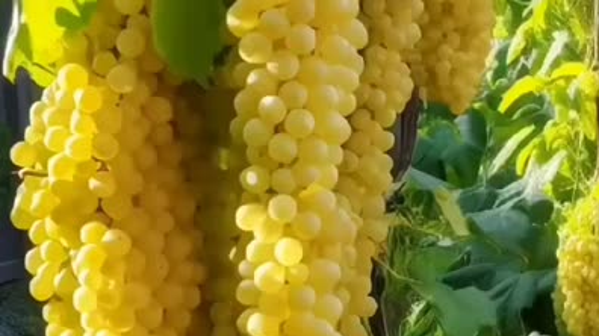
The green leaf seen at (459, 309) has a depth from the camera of 2.16 meters.
